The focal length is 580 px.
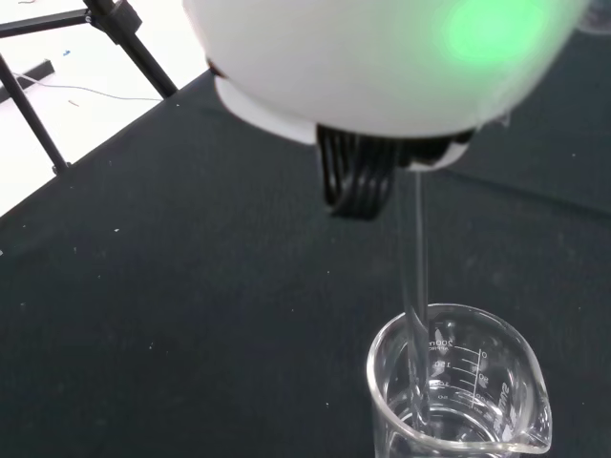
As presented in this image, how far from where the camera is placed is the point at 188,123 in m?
0.574

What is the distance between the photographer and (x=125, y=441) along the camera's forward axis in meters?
0.333

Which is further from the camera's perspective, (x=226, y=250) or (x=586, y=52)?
(x=586, y=52)

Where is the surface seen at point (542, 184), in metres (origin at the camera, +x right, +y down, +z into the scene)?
(0.181, -0.035, 0.455)

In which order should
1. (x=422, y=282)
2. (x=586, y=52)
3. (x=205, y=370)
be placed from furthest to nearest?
(x=586, y=52), (x=422, y=282), (x=205, y=370)

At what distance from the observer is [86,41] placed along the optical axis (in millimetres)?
2440

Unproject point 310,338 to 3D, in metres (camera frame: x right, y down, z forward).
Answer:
(0.002, 0.069, 0.371)

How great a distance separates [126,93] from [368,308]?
1895 mm

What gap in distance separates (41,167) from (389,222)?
164.3 cm

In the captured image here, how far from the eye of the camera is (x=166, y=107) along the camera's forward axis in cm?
60.2

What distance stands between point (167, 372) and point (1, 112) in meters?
2.054

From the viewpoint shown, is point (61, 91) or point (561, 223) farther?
point (61, 91)

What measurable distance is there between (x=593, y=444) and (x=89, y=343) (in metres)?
0.306

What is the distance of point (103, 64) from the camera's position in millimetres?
2263

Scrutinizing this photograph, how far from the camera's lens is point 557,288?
0.381 meters

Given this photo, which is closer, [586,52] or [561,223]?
[561,223]

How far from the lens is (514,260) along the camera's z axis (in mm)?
402

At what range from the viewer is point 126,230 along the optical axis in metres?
0.466

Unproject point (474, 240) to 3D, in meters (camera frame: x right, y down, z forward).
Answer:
(0.119, 0.008, 0.418)

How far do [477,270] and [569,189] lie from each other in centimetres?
11.4

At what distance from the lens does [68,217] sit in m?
0.487

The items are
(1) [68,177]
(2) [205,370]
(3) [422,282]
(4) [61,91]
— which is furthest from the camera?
(4) [61,91]

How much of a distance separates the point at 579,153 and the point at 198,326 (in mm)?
333
